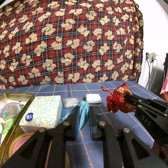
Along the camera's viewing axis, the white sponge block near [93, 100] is 277 millimeters out.
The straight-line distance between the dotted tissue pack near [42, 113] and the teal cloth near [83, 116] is 112 millimeters.
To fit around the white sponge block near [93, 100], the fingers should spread 57 millimeters.
